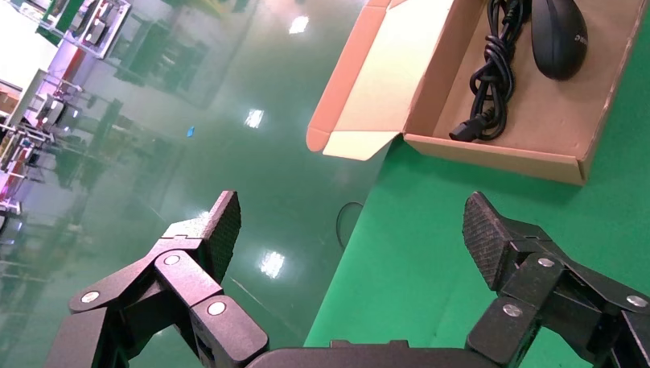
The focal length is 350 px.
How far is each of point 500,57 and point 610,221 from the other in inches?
7.87

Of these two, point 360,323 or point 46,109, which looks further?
point 46,109

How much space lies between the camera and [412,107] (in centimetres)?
41.8

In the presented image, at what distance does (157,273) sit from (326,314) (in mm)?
372

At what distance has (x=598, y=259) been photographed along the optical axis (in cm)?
29.5

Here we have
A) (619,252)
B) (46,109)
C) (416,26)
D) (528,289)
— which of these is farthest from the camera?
(46,109)

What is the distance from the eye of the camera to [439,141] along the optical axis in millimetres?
369

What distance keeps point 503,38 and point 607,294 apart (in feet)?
1.258

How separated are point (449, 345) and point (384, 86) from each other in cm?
34.9

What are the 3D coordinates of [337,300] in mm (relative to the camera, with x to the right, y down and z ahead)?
(16, 149, 445)

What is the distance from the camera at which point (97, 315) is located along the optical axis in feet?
0.289

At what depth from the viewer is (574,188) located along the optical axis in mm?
322

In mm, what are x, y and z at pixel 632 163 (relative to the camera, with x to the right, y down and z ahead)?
(271, -18, 300)

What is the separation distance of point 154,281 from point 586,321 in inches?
4.95

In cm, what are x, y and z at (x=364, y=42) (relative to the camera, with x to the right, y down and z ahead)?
(6.4, -23.2, 57.1)

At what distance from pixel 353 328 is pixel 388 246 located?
0.108 metres

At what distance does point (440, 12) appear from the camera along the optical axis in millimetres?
488

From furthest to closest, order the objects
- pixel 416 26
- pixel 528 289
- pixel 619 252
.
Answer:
pixel 416 26, pixel 619 252, pixel 528 289

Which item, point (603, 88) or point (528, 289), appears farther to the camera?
point (603, 88)

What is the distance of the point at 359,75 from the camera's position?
0.553m

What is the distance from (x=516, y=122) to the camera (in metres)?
0.372

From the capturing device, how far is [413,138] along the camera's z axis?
397 millimetres

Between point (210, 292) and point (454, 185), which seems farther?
point (454, 185)
